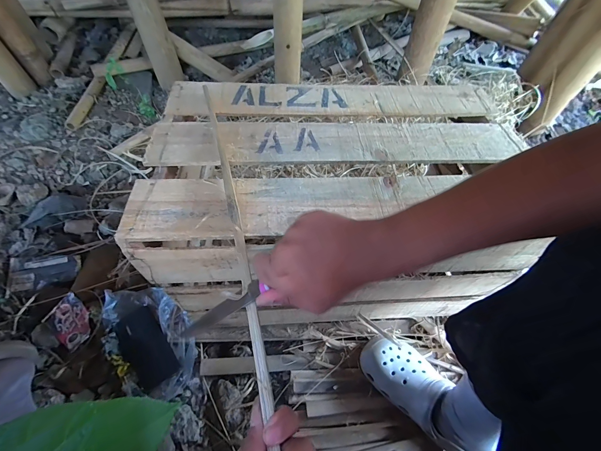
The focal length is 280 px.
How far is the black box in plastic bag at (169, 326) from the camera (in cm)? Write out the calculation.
Opposite edges: (153, 288), (153, 397)
Real size ~ 23.6 cm
Size in pixels = 397 - 288 = 109 px
Distance = focal length * real size / size in pixels = 280 * 23.6 / 109 = 60.6 cm
